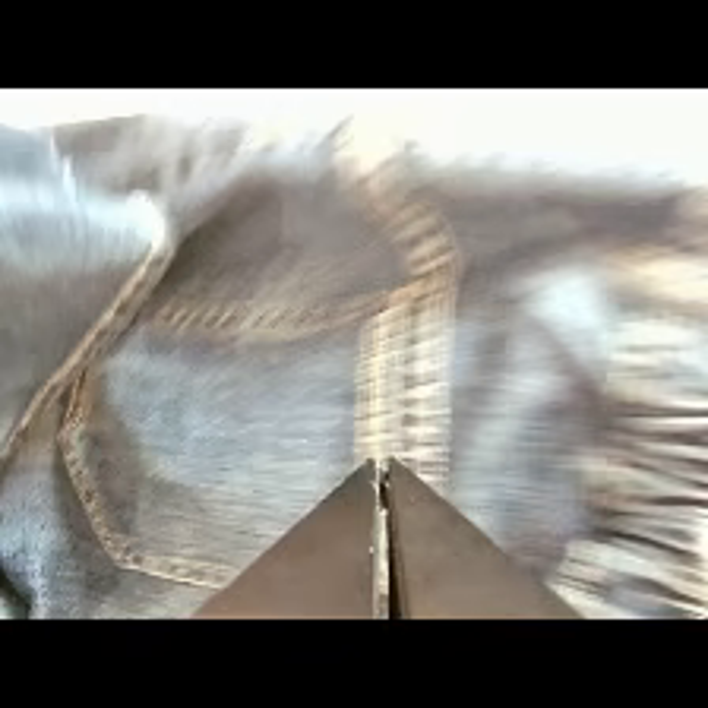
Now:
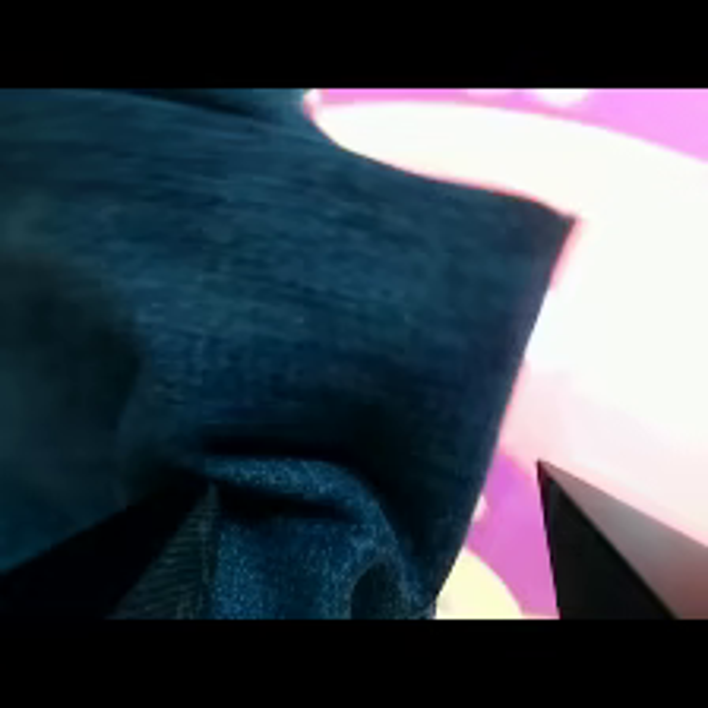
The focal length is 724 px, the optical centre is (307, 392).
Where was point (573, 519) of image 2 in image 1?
on the gripper
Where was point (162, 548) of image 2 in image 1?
on the gripper
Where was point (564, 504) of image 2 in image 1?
on the gripper
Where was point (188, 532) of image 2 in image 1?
on the gripper
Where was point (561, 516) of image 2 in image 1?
on the gripper
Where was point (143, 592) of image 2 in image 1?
on the gripper
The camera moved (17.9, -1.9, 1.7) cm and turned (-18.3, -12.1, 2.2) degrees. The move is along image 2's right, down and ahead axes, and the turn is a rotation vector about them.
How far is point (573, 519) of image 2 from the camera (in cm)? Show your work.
Match in image 1: it moves with the camera, so can't triangulate
Depth by eye ≈ 13.9 cm
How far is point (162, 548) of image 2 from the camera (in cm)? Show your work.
Match in image 1: it moves with the camera, so can't triangulate
Depth by eye ≈ 12.3 cm
